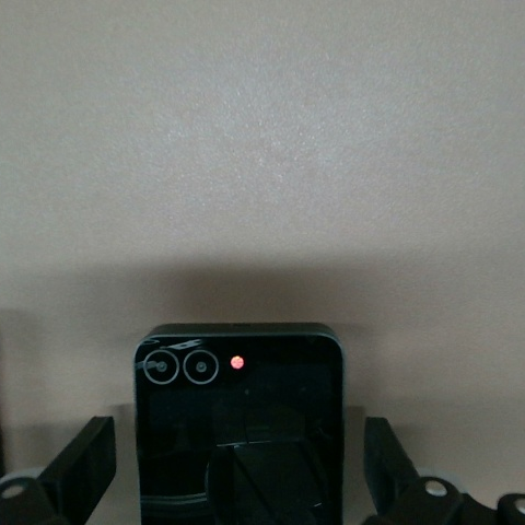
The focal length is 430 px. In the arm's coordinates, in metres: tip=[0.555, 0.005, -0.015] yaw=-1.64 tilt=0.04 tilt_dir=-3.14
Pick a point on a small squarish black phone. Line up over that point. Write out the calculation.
Small squarish black phone: at (240, 401)
Spot straight below the gripper: (240, 427)
Gap right in the image ≈ 0.002 m
Gap up in the image ≈ 0.020 m
Image right, in the arm's axes = (cos(yaw), sin(yaw)) = (cos(-1.64), sin(-1.64)) = (-0.069, -0.998)
Image up, in the arm's axes = (-sin(yaw), cos(yaw)) = (0.998, -0.069)
Move = gap right * image right + gap up * image up = 0.002 * (-0.069, -0.998) + 0.020 * (0.998, -0.069) = (0.020, -0.003) m
New position = tip + move = (0.555, 0.005) + (0.020, -0.003) = (0.575, 0.002) m
Distance to move = sqrt(0.020^2 + (-0.003)^2) = 0.02022 m
Already lined up (within 0.02 m)? 0.02022 >= 0.02, so no
